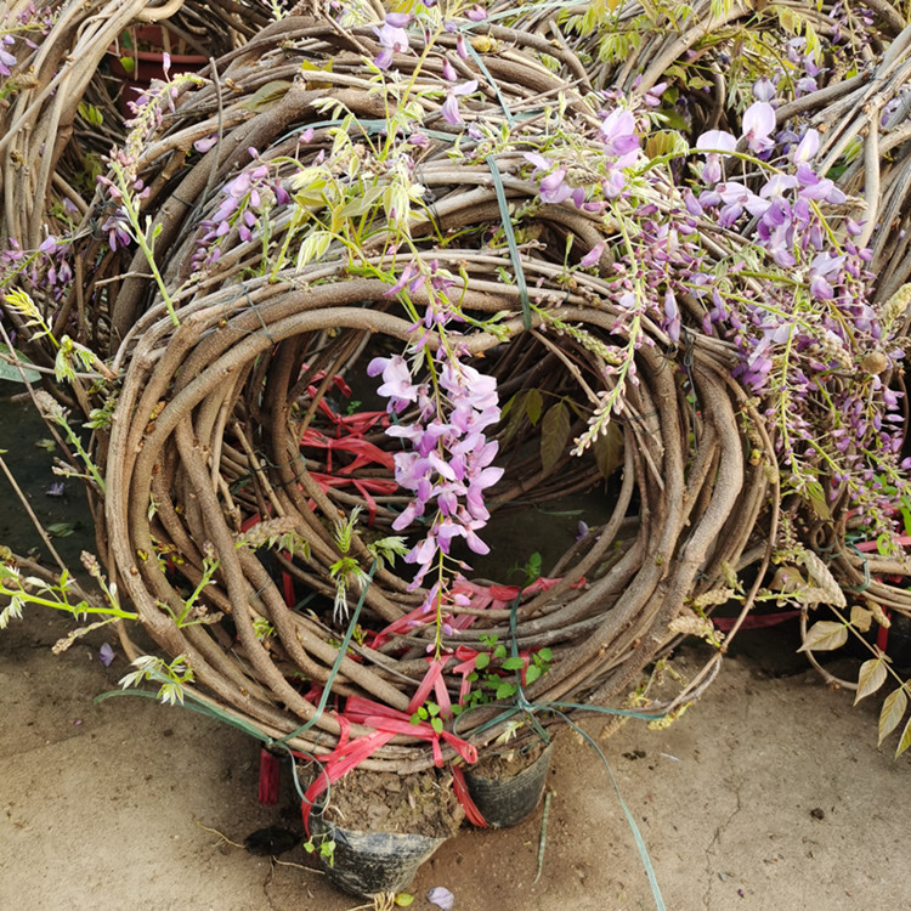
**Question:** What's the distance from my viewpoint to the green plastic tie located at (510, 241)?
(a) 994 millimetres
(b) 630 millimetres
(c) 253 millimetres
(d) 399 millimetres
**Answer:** (a) 994 millimetres

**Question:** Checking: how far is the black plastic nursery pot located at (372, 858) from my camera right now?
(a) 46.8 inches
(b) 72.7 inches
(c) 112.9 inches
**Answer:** (a) 46.8 inches

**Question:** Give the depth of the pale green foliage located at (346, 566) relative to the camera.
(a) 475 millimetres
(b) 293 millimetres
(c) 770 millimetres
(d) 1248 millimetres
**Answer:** (d) 1248 millimetres

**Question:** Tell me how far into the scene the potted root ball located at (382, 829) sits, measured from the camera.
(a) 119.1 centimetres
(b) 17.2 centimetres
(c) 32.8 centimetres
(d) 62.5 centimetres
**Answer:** (a) 119.1 centimetres

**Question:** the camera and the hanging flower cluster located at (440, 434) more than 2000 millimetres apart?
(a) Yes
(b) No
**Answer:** (b) No

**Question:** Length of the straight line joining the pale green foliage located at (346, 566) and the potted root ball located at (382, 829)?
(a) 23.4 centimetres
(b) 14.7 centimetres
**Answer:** (a) 23.4 centimetres

